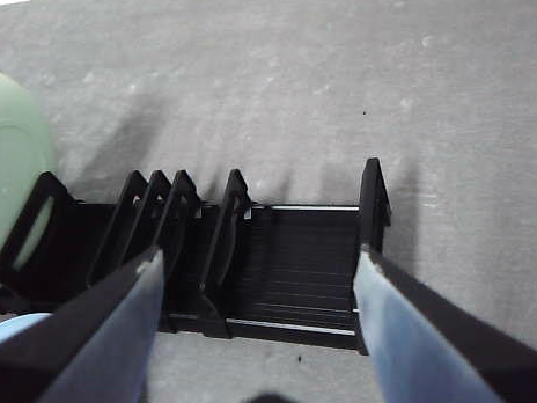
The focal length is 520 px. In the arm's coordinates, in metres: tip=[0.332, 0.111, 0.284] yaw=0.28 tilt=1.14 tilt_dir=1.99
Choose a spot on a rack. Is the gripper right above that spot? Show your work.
Rack: pixel (274, 276)
Where the gripper would land: below the image
Gap right in the image ≈ -0.057 m
Gap up in the image ≈ 0.145 m
Image right, in the arm's axes = (cos(yaw), sin(yaw)) = (cos(0.28), sin(0.28)) = (0.961, 0.276)
Image up, in the arm's axes = (-sin(yaw), cos(yaw)) = (-0.276, 0.961)
Move = gap right × image right + gap up × image up = -0.057 × (0.961, 0.276) + 0.145 × (-0.276, 0.961) = (-0.095, 0.124) m
New position = tip + move = (0.332, 0.111) + (-0.095, 0.124) = (0.237, 0.235) m
Length of the move = √((-0.095)² + 0.124²) = 0.156 m
Lined up (within 0.02 m)? 0.156 ≥ 0.02, so no
